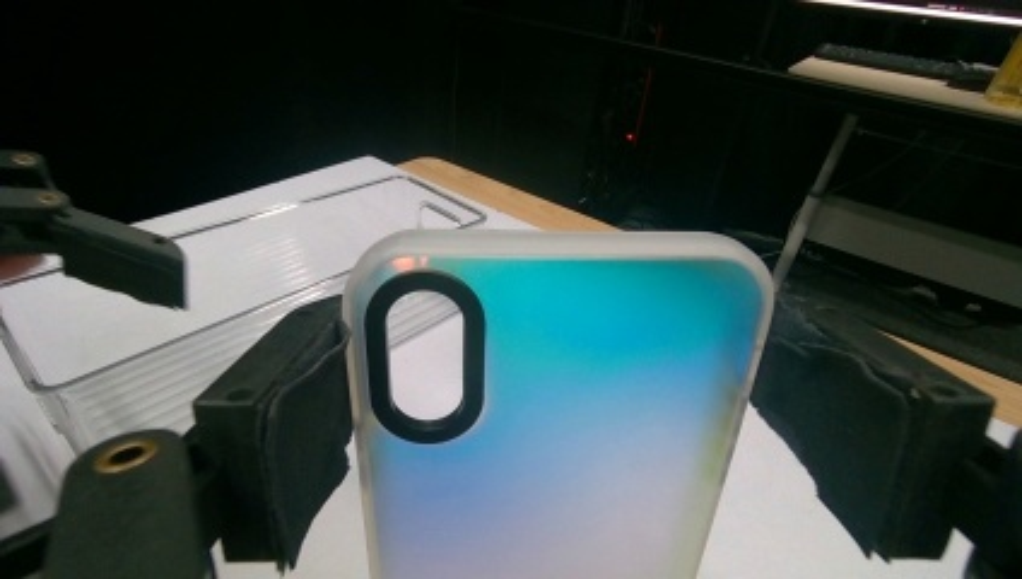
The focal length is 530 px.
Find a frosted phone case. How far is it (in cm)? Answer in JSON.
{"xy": [555, 483], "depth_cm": 9.4}
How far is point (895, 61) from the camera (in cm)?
117.9
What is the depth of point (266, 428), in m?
0.062
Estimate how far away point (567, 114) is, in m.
1.645
